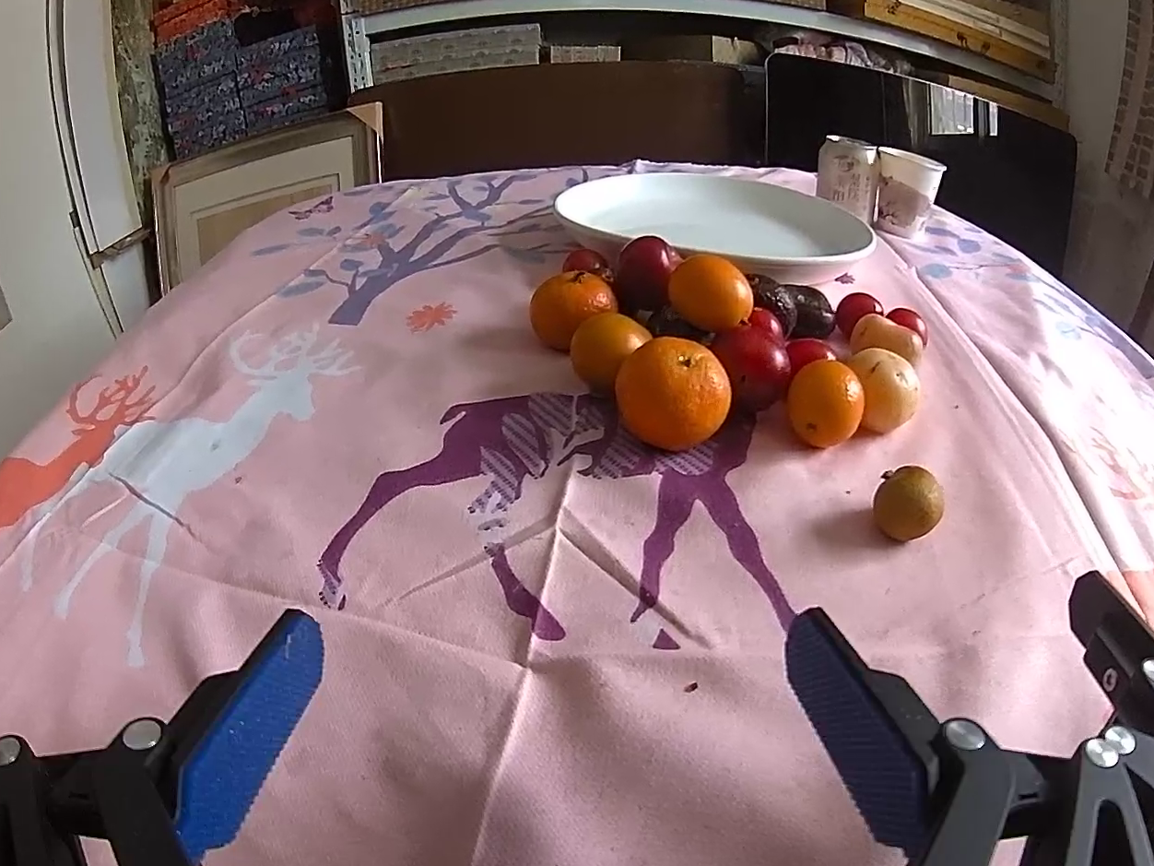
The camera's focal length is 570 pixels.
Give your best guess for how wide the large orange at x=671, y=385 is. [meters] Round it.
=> 0.05 meters
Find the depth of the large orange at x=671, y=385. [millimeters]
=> 212 millimeters
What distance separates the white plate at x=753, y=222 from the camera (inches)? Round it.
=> 18 inches
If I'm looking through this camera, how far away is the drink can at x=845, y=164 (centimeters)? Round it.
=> 44 centimeters
